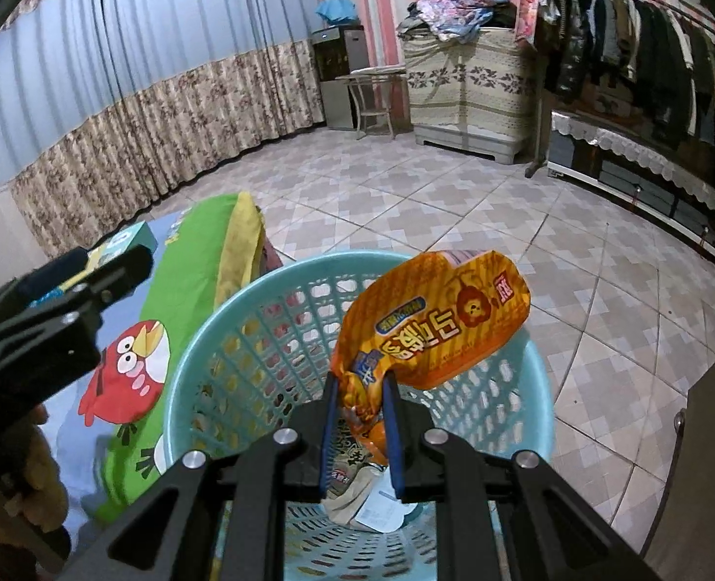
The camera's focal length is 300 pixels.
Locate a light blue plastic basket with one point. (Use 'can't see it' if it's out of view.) <182, 371>
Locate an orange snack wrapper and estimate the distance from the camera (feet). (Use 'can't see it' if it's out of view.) <437, 322>, 0.5 ft
